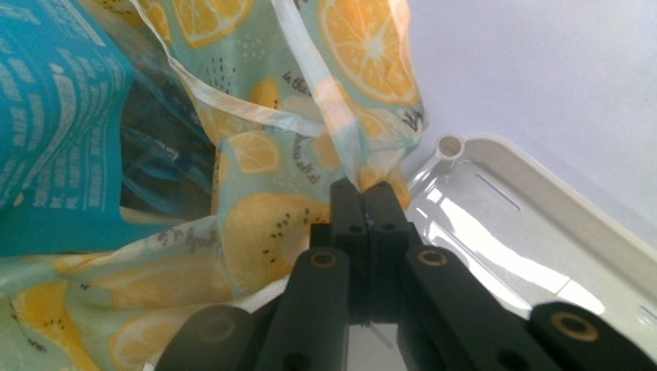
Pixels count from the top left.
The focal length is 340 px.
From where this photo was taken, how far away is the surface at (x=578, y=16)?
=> About 23.0 cm from the camera.
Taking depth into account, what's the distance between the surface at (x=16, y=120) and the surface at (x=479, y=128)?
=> Best guess: 23.5 cm.
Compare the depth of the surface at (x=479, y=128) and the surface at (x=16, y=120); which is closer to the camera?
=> The surface at (x=16, y=120) is closer.
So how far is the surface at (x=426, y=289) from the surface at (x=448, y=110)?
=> About 20.1 cm.
